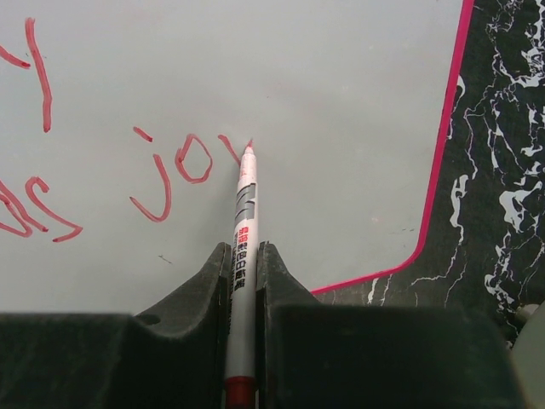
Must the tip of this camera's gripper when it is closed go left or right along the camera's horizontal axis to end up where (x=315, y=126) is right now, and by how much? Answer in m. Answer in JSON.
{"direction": "right", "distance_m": 0.033}

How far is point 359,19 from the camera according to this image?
6.61 inches

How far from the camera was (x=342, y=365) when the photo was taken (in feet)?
0.102

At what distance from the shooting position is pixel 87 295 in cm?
23.5

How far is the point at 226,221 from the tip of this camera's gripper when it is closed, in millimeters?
71

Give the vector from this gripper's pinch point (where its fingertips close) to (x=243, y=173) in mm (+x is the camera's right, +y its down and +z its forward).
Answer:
(-4, -34, 29)

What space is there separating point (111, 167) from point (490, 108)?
14.28 inches

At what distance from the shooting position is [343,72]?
17.9 centimetres

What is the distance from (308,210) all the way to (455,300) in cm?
18.6

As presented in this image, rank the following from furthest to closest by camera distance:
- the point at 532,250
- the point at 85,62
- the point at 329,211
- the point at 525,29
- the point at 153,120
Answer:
the point at 525,29
the point at 532,250
the point at 329,211
the point at 153,120
the point at 85,62

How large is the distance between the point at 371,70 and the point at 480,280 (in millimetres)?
239

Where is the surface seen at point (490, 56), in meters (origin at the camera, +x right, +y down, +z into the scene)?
(0.228, -0.154, 0.389)

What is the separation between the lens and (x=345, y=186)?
0.718 ft

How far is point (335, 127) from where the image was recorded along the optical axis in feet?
0.640

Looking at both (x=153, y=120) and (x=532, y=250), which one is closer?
(x=153, y=120)

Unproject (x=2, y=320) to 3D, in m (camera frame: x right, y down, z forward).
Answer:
(-0.025, 0.011, 0.033)

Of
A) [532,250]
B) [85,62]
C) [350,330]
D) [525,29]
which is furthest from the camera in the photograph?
[525,29]

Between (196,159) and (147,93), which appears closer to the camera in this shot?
(147,93)

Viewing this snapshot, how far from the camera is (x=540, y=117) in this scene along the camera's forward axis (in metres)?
0.375

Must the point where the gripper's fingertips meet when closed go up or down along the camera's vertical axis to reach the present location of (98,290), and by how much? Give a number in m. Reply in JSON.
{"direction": "down", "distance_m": 0.036}

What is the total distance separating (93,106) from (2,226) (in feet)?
0.291

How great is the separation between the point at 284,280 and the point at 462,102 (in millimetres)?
351

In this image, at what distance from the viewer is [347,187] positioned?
220 mm

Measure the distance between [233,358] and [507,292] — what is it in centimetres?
32.1

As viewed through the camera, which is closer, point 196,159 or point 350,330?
point 350,330

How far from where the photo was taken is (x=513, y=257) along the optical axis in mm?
335

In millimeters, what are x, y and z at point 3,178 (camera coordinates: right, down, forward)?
(-131, -13, 177)
